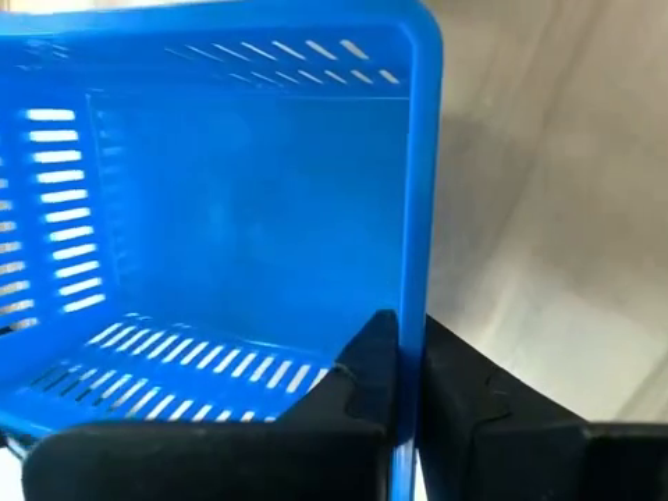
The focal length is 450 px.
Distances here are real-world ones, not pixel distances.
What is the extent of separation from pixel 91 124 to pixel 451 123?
148 mm

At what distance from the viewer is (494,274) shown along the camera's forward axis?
0.441 ft

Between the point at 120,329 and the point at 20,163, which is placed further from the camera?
the point at 120,329

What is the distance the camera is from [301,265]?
0.550 feet

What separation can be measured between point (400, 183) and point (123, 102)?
11.6 cm

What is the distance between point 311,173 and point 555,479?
0.426 ft

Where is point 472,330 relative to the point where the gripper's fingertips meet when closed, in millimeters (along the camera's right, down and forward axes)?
(27, 6, 35)

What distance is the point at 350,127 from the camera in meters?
0.146

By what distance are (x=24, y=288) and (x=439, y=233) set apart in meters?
0.155

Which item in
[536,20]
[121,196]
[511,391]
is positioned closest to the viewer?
[511,391]

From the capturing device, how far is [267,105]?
0.513ft

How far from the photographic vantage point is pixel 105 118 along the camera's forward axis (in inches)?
7.42

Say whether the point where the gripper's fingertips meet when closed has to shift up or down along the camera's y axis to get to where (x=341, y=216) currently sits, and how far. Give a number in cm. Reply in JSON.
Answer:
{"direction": "up", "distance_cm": 3.2}

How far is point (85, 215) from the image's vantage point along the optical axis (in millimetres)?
196

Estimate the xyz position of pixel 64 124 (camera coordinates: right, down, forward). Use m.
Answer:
(-0.104, -0.049, 0.183)

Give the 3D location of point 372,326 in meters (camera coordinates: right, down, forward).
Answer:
(0.008, 0.016, 0.095)

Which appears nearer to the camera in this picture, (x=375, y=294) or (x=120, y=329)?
(x=375, y=294)

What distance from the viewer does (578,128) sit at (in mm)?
113

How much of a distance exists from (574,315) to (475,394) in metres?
0.079

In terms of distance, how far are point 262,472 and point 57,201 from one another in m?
0.187

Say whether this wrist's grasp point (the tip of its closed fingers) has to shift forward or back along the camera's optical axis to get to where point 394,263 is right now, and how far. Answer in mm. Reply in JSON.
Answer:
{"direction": "forward", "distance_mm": 43}

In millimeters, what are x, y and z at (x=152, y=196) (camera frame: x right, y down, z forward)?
(-73, -22, 189)

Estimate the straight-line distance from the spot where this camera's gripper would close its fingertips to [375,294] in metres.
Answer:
0.049

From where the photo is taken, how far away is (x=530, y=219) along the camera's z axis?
0.411 ft

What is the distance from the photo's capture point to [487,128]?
12.4cm

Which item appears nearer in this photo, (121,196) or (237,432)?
(237,432)

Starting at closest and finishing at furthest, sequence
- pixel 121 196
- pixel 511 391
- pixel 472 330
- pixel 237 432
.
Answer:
pixel 237 432 → pixel 511 391 → pixel 472 330 → pixel 121 196
